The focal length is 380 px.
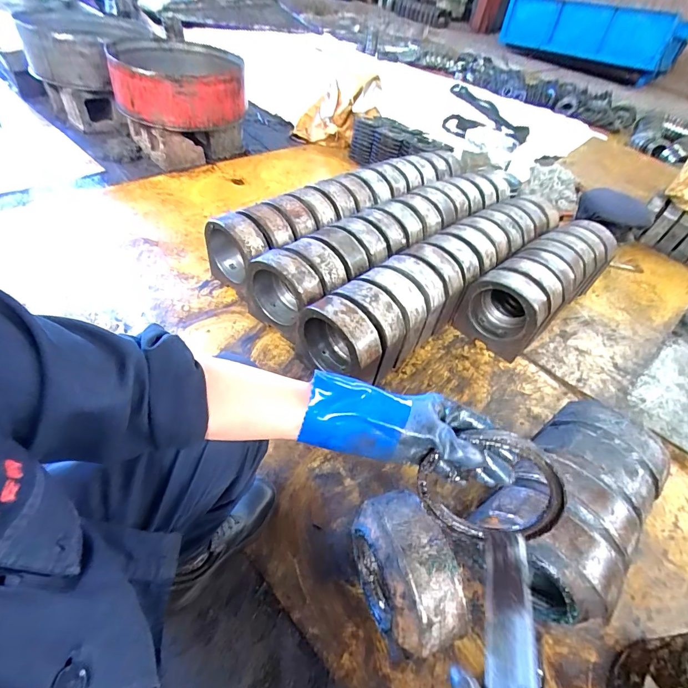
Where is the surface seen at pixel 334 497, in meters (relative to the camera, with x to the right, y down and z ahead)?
(-0.022, 0.344, 0.841)

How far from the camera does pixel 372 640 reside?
682mm

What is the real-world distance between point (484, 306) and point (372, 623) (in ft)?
2.985

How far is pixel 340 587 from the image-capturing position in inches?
28.65

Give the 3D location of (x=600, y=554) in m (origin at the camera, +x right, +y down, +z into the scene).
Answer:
(0.412, 0.338, 0.606)

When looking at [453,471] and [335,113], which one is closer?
[453,471]

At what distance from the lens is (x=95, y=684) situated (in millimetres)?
246

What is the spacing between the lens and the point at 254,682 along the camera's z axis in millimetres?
622

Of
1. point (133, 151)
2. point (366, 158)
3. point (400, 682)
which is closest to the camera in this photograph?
point (400, 682)

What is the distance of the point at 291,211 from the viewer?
1177 millimetres

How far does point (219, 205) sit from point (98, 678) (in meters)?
1.556

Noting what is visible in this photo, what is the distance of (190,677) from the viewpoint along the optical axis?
610mm

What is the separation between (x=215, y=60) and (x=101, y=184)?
2.218 ft

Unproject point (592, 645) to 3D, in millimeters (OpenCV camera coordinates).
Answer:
(473, 573, 714)

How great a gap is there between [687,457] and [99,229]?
1975 mm

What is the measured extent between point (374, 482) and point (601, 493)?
0.446m

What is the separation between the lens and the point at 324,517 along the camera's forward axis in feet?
2.640

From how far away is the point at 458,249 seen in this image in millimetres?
1183

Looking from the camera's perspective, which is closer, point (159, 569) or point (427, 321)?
point (159, 569)

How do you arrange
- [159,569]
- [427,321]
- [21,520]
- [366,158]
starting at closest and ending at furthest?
[21,520] < [159,569] < [427,321] < [366,158]

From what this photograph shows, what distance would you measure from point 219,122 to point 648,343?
177.4cm

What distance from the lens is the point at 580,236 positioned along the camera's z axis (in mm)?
1309

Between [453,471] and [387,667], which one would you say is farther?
[387,667]
